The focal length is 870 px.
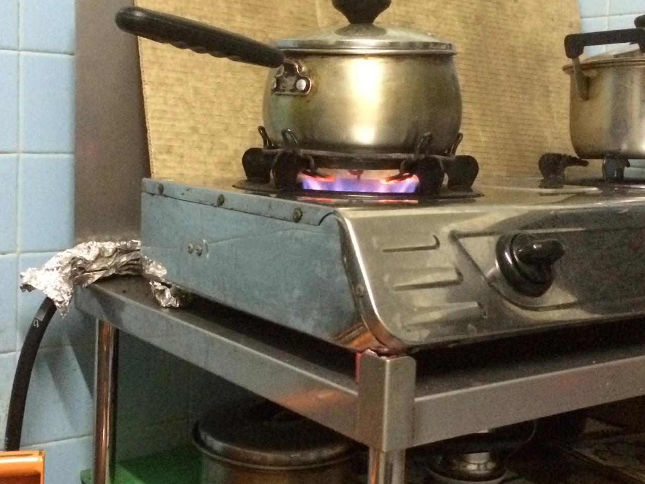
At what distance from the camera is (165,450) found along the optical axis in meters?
1.29

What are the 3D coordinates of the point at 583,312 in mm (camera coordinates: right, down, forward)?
(225, 60, 754)

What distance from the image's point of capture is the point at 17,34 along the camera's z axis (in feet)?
3.59

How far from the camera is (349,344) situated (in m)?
0.67

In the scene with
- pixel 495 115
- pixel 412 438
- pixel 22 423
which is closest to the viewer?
pixel 412 438

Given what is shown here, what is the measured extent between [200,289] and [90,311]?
244mm

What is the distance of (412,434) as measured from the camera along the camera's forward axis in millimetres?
662

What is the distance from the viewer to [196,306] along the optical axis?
95cm

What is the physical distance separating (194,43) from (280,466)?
47cm

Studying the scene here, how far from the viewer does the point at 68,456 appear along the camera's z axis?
1.20 m

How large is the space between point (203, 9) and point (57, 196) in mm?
315

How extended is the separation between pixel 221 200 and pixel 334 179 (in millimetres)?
121

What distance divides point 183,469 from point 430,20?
2.58 ft

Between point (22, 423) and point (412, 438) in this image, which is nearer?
point (412, 438)

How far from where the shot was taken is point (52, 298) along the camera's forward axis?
1016 mm

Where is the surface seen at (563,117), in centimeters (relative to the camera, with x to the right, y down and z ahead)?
(43, -22, 154)

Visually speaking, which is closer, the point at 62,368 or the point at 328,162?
the point at 328,162

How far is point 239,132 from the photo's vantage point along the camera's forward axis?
1.18 m

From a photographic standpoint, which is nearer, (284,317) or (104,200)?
(284,317)

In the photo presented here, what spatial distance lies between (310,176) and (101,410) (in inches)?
16.9

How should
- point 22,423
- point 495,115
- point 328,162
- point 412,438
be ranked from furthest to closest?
1. point 495,115
2. point 22,423
3. point 328,162
4. point 412,438

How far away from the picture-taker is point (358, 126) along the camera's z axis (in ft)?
2.82

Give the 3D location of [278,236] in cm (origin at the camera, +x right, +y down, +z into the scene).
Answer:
(-4, 0, 74)
